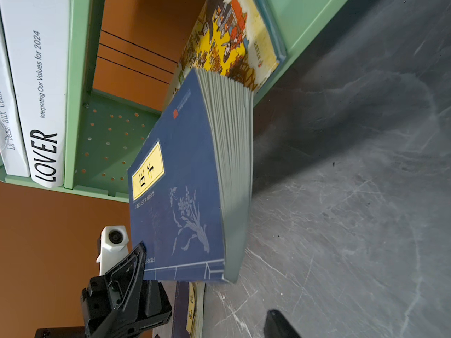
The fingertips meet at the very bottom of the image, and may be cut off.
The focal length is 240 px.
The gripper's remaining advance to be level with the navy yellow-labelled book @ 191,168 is 4 inches.
